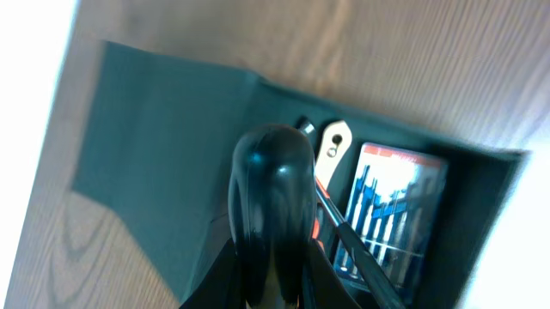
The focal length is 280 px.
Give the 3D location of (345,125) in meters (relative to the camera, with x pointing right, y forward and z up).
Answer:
(0.064, 0.263, 0.027)

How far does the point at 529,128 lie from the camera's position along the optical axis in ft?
0.755

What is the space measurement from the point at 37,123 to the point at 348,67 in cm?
40.8

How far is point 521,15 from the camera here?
0.754ft

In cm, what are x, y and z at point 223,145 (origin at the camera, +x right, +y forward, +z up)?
(-4.1, 21.8, 0.7)

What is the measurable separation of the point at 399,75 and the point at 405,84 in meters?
0.010

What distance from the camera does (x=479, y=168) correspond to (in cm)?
20.8

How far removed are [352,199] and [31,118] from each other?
1.371 ft

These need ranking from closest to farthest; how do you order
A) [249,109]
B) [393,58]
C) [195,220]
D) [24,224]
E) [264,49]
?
[249,109] → [195,220] → [393,58] → [264,49] → [24,224]

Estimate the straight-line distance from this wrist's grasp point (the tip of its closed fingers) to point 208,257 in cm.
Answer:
14.6

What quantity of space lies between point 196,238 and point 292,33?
8.50 inches

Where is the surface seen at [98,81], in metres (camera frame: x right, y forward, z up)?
(-0.227, 0.352, 0.094)

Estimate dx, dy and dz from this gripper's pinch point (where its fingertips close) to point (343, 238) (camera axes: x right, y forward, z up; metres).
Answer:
(0.055, 0.130, -0.034)

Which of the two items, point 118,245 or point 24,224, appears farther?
point 24,224

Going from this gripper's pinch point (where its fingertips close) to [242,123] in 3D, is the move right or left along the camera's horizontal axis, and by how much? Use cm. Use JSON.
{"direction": "left", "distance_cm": 2.5}

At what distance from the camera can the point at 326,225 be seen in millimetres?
274

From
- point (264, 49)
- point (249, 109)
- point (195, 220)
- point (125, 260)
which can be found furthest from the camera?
point (125, 260)

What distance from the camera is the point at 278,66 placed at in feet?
0.947

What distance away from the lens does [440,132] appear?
0.249m

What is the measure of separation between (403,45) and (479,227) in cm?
16.7

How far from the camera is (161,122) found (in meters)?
0.293

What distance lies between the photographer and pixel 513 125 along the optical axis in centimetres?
23.3

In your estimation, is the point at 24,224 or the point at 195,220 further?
the point at 24,224

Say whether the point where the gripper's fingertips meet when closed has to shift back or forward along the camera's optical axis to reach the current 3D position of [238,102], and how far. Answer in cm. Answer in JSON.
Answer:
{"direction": "forward", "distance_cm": 11.6}

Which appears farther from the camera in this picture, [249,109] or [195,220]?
[195,220]

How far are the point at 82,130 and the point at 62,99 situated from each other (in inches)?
2.18

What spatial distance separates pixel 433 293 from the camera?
0.220m
